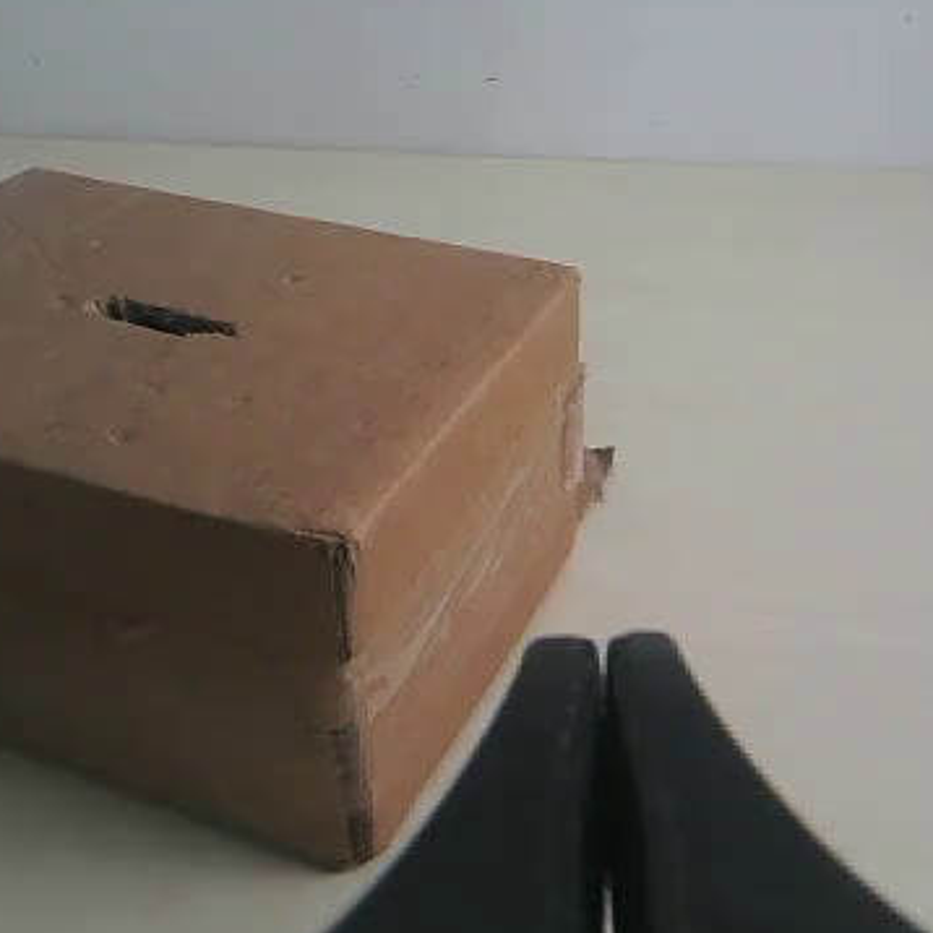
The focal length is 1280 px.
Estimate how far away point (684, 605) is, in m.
0.392
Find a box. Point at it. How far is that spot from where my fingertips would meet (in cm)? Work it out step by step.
Where the fingertips would meet: at (598, 735), depth ≈ 12.0 cm
Box: at (147, 475), depth ≈ 27.5 cm
Forward = object depth - fingertip depth = 27.5 - 12.0 = 15.5 cm
Right of the fingertips ≈ -9.4 cm
Down from the fingertips ≈ -1.2 cm
Straight-line distance = √(forward² + right² + down²) = √(15.5² + (-9.4)² + (-1.2)²) = 18.2 cm
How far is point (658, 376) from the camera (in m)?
0.503
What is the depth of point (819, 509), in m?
0.432
